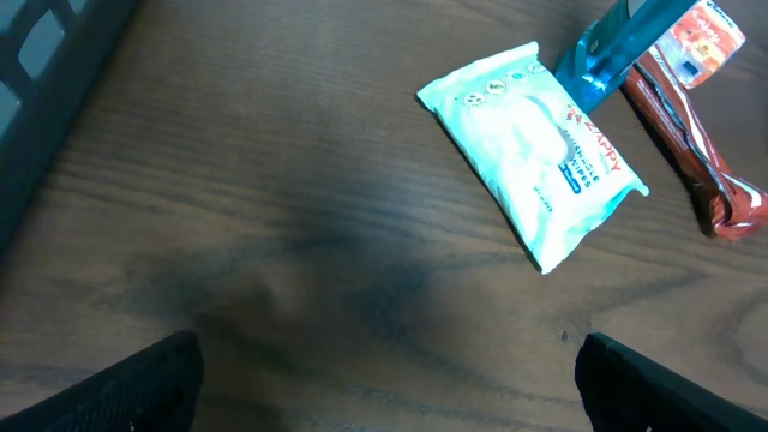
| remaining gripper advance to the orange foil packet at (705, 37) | 10.2in |
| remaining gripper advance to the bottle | 7.6in |
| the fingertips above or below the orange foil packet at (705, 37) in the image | below |
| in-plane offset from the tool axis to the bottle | 5.2in right and 1.9in up |
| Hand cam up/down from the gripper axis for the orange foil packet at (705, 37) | up |
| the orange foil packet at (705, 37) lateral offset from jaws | 9.7in right |
